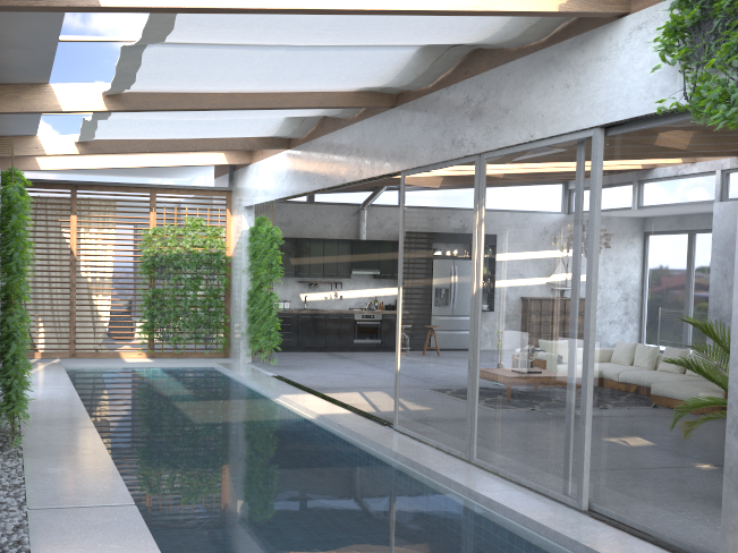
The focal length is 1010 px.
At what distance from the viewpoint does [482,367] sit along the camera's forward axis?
882 centimetres

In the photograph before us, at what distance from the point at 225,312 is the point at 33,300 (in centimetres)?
346

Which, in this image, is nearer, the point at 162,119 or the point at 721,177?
the point at 721,177

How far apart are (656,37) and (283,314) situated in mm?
14185

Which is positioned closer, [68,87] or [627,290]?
[627,290]

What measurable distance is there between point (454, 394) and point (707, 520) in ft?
11.3

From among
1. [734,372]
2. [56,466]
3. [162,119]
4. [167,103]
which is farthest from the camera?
[162,119]

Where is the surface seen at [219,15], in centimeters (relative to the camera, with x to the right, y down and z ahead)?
(-101, -176, 684)

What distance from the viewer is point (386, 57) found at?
360 inches

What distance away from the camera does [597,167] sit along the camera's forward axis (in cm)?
726

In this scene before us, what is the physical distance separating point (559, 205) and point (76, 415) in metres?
5.95

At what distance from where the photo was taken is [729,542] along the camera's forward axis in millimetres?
5841

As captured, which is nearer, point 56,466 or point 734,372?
point 734,372

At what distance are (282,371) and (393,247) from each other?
17.9 ft

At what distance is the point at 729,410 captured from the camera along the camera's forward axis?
5.89 m

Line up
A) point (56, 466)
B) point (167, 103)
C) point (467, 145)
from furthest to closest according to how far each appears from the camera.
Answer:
point (167, 103), point (467, 145), point (56, 466)

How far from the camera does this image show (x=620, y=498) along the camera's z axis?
23.0ft

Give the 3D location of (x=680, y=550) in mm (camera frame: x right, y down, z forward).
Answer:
(1934, 1706, 6340)

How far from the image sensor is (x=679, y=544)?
6.39m

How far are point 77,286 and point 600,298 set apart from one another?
1278cm

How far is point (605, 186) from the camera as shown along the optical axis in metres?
7.31

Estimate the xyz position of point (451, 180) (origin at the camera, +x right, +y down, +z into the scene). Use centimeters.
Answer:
(76, -89, 953)

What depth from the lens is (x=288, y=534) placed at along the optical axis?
655 cm
